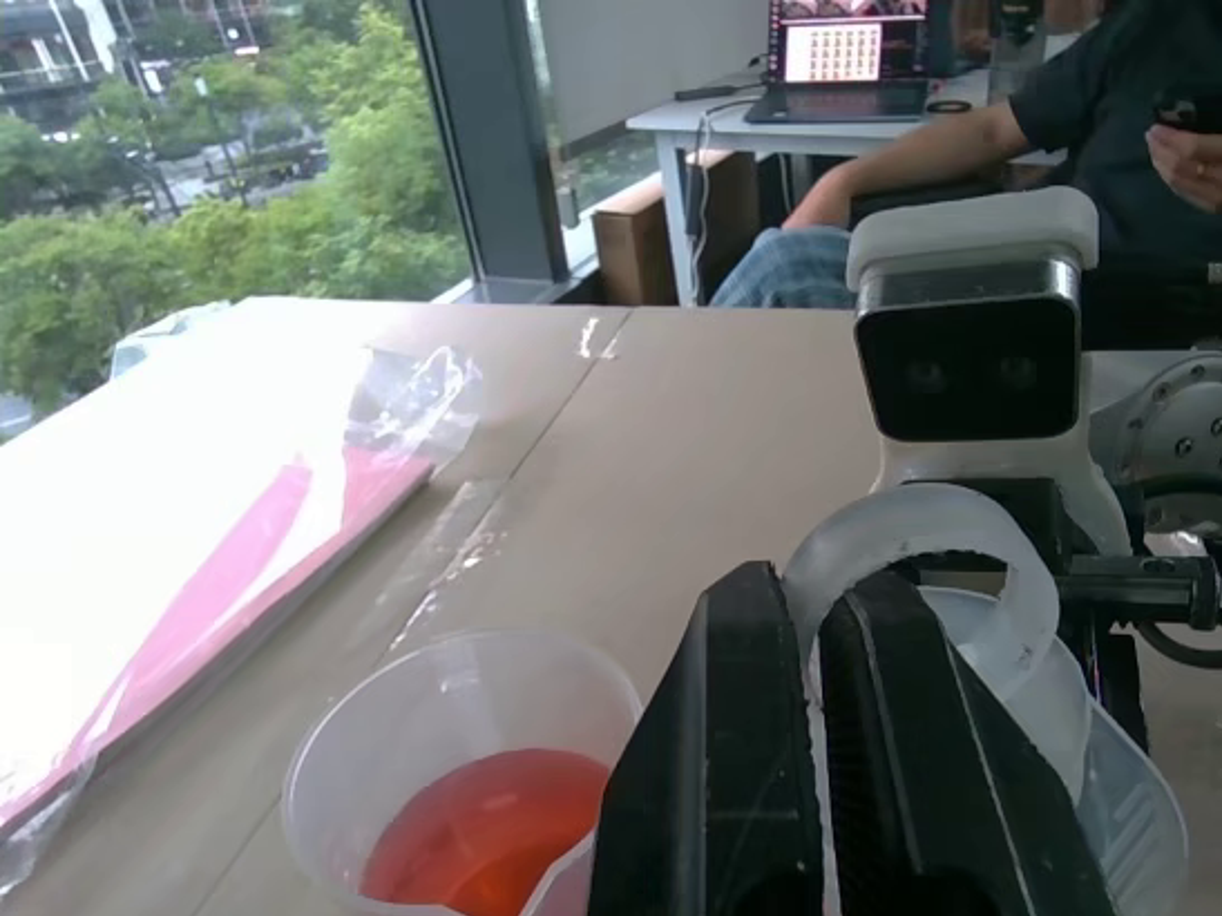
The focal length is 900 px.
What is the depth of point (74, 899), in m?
0.301
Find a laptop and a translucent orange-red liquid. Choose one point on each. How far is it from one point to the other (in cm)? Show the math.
Laptop: at (845, 56), depth ≈ 129.2 cm
Translucent orange-red liquid: at (474, 843), depth ≈ 26.2 cm
Gap in the image plane ≈ 81.9 cm
Depth gap = 129.2 - 26.2 = 103.0 cm
Straight-line distance = sqrt(gap in the image plane^2 + depth gap^2) = sqrt(81.9^2 + 103.0^2) = 131.6 cm
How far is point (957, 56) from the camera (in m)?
1.363
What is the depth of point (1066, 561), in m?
0.179
